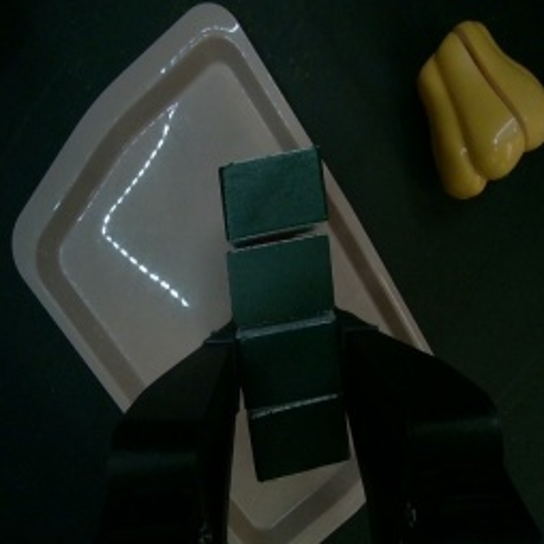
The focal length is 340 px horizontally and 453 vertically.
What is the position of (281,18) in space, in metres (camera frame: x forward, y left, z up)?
(0.207, -0.006, 0.118)

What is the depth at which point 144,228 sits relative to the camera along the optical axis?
0.21 meters

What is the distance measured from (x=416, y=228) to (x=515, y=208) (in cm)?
7.1

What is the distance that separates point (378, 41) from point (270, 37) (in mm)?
68

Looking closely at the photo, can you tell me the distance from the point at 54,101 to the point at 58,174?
0.04 m

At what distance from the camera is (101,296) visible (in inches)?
8.47

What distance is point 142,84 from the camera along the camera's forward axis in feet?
0.65

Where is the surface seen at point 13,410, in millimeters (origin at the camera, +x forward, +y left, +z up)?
(223, 173, -70)

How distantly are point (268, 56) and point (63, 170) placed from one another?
13.4 centimetres

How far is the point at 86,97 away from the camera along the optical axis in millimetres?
203

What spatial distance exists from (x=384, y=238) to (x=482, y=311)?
84 mm

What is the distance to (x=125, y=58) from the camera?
7.94 inches

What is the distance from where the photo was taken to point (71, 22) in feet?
0.65

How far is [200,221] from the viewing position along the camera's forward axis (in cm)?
21.4

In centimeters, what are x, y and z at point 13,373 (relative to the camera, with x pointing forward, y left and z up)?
(22.0, 17.1, -5.1)

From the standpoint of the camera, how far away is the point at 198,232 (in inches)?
8.47

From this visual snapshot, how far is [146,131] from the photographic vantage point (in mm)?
207
